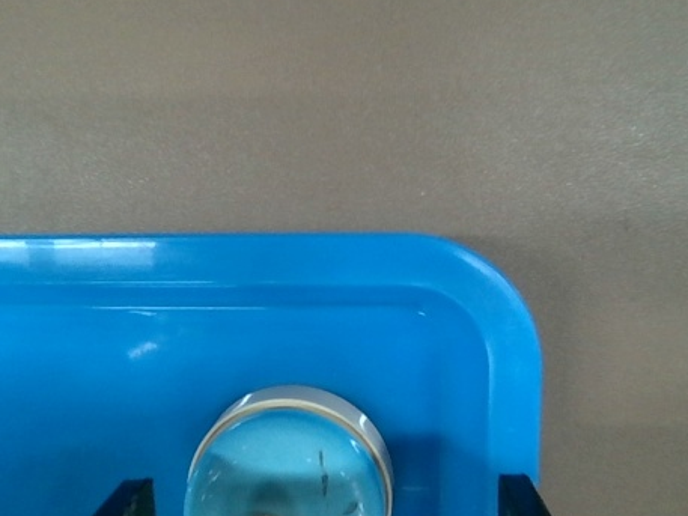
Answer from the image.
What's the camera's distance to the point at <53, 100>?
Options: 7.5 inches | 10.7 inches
7.5 inches
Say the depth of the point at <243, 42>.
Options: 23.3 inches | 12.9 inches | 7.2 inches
7.2 inches
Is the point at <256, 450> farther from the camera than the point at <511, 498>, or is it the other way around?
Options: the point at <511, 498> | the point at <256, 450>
the point at <256, 450>
